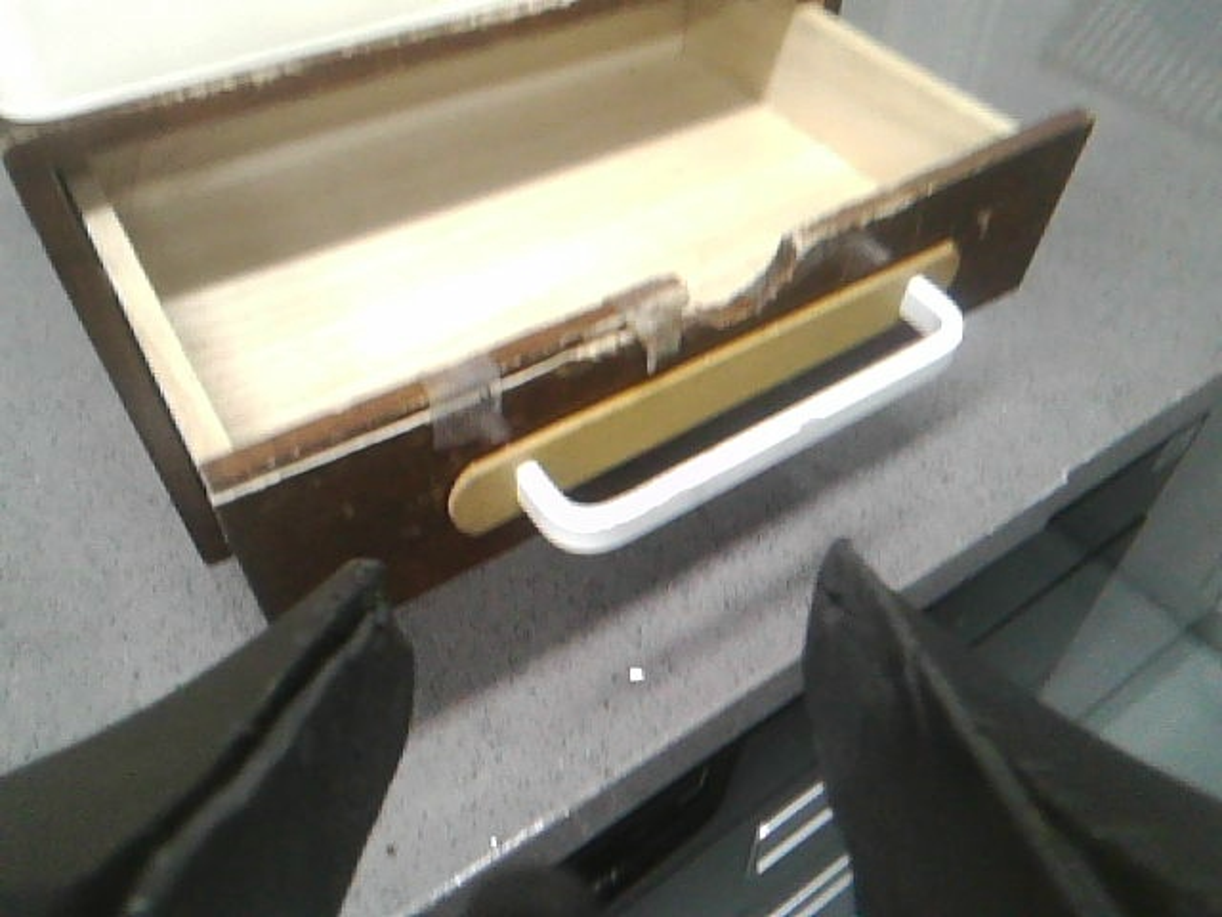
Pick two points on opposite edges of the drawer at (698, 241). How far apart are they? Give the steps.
Actual size ≈ 35.8 cm
Edge pixels: (115, 380), (1077, 151)
Size in the image = sqrt((1077 - 115)^2 + (380 - 151)^2) = 989 px
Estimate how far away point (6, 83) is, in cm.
28.0
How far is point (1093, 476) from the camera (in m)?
0.48
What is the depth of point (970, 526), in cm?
43.6
